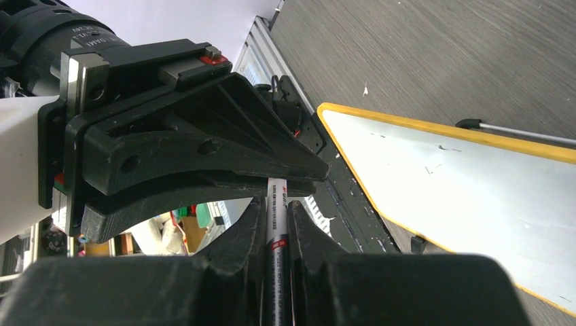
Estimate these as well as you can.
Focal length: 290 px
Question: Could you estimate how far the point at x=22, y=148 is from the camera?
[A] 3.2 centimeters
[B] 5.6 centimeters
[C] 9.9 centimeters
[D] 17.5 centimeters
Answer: [C] 9.9 centimeters

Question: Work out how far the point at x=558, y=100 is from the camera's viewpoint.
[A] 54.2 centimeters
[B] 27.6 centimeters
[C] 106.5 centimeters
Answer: [B] 27.6 centimeters

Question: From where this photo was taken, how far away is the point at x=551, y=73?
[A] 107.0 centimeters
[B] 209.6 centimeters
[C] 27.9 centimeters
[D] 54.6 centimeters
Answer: [C] 27.9 centimeters

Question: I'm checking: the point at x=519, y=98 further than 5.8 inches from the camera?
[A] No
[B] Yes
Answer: [B] Yes

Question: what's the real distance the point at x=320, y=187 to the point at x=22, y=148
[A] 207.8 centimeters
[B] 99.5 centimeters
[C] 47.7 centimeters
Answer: [C] 47.7 centimeters

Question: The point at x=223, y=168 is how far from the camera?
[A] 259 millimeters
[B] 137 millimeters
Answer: [B] 137 millimeters

